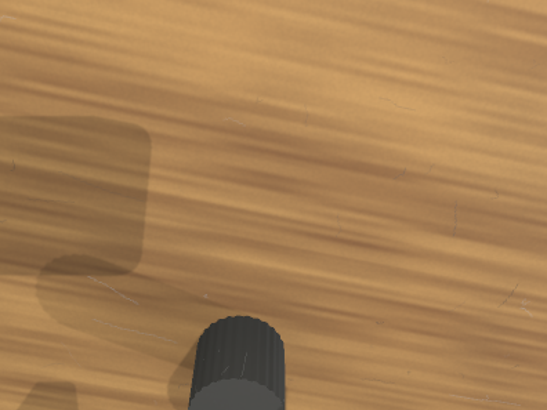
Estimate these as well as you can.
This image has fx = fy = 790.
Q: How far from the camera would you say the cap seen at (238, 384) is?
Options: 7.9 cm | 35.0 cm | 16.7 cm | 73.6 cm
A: 16.7 cm
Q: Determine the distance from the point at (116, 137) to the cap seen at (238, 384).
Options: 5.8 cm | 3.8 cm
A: 5.8 cm
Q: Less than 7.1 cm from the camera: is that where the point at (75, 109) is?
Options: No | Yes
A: No
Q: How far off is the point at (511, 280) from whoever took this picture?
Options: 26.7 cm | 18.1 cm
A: 18.1 cm
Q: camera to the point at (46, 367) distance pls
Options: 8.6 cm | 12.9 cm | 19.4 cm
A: 19.4 cm
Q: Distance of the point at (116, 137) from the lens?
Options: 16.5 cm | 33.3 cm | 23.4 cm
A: 16.5 cm
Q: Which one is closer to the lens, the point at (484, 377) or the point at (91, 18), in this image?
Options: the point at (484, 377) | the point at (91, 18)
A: the point at (91, 18)
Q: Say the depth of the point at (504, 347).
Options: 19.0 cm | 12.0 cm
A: 19.0 cm
